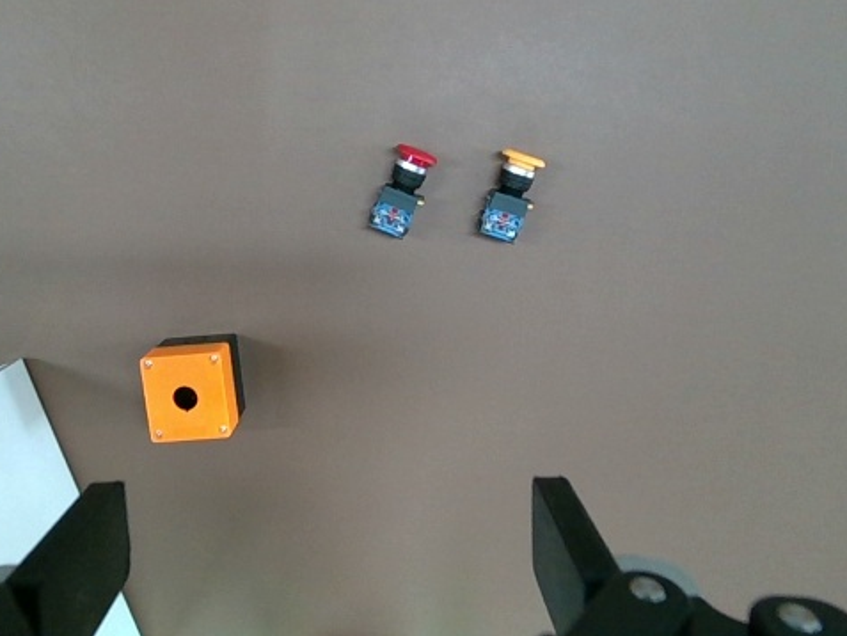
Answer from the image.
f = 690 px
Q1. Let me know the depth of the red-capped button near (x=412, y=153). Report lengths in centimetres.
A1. Maybe 59.5 centimetres.

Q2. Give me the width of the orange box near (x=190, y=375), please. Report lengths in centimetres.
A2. About 8.4 centimetres, judging by the image.

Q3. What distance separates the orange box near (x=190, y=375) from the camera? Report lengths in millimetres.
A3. Maybe 593 millimetres.

